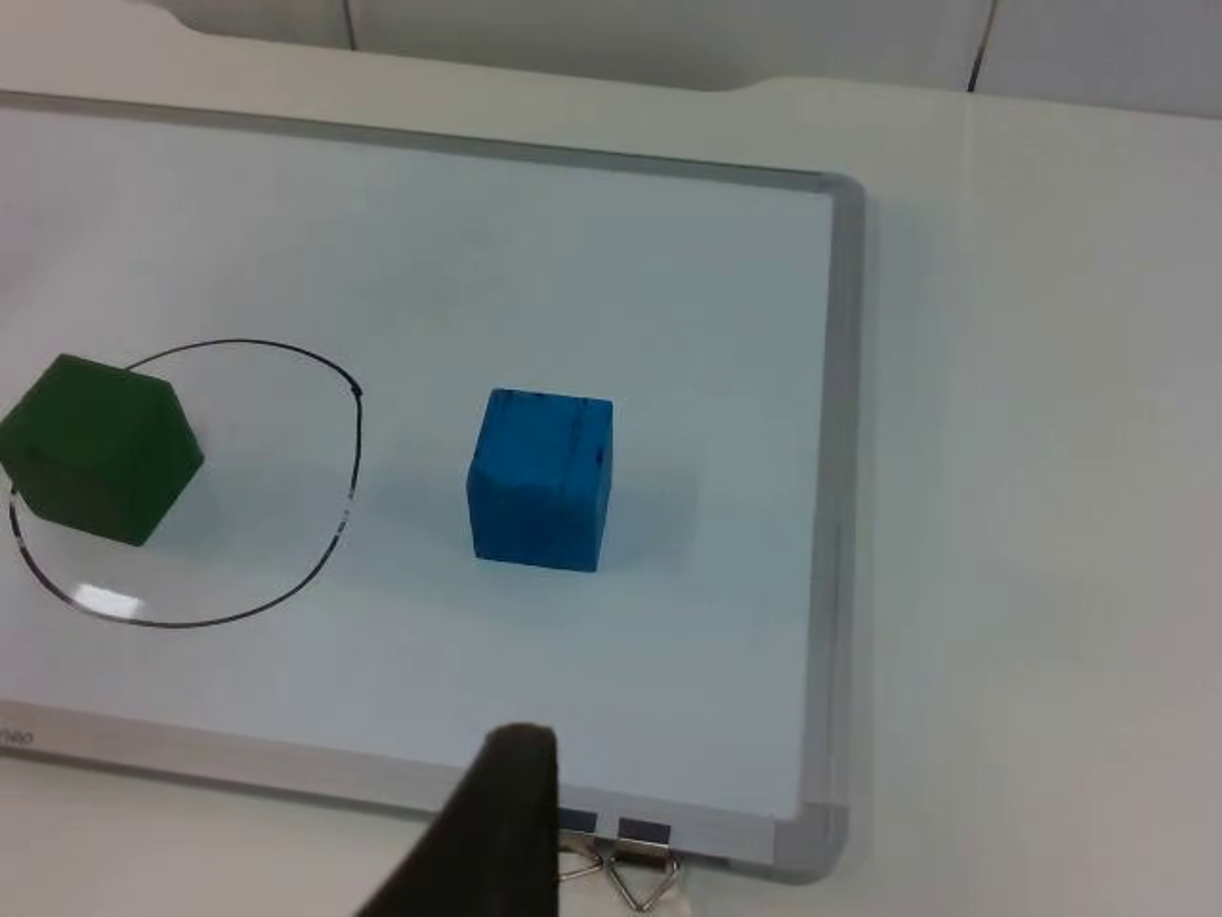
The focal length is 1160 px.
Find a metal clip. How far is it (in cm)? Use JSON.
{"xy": [642, 845], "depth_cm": 39.8}
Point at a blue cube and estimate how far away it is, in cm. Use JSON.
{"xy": [541, 467], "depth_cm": 43.7}
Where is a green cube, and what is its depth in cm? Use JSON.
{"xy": [100, 449], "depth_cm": 44.3}
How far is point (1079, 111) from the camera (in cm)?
69.4
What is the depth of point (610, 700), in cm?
43.3
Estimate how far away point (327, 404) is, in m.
0.529
